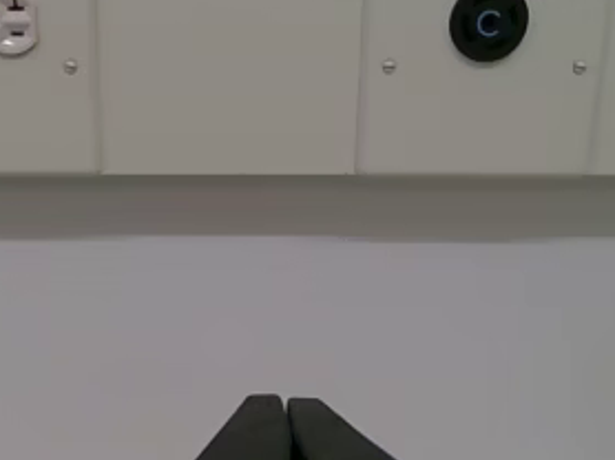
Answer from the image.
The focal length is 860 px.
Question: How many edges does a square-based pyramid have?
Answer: Eight edges

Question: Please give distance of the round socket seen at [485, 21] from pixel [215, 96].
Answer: 12.4 centimeters

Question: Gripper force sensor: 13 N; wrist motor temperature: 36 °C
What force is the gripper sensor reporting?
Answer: 13 N

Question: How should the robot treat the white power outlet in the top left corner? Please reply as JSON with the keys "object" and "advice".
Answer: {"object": "white power outlet", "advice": "Keep the gripper tips away from the slots, as it may be live."}

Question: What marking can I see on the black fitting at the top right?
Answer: It has a pale blue letter that looks like a C.

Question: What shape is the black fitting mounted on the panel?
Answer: It is round, like a disc.

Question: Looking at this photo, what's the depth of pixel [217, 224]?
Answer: 44.3 centimeters

